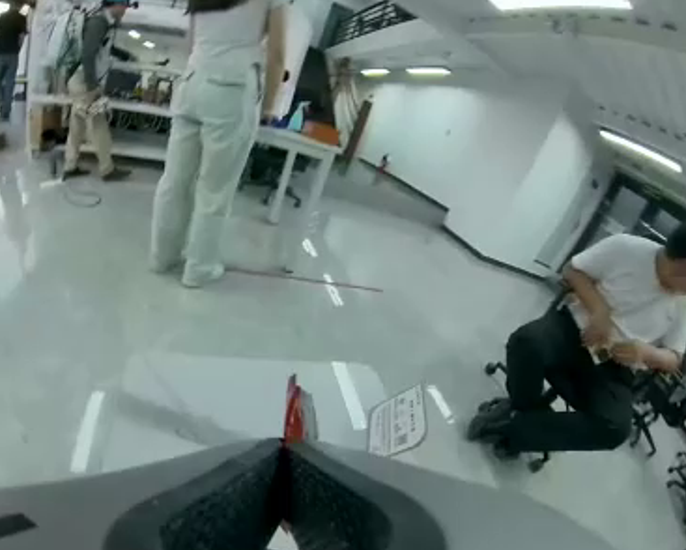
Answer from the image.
<question>How far is point (38,178) located from point (215,101)?
A: 3.83m B: 1.43m C: 2.34m D: 0.88m</question>
<answer>C</answer>
<question>Would point (270,285) be farther from the viewpoint than point (507,290)?
A: Yes B: No</question>
<answer>B</answer>
<question>How far back from the lens is point (492,315)?
A: 2.51m B: 1.57m</question>
<answer>A</answer>
<question>Can you tell how far point (38,178) is from the camera?
A: 1.63m B: 3.01m C: 0.88m</question>
<answer>A</answer>
<question>What's the z-distance of point (215,101) from the camera?
A: 0.20m B: 0.44m C: 0.09m D: 0.97m</question>
<answer>D</answer>
<question>Give the depth of point (541,305) relative to the camera.
A: 3.57m B: 6.53m</question>
<answer>A</answer>
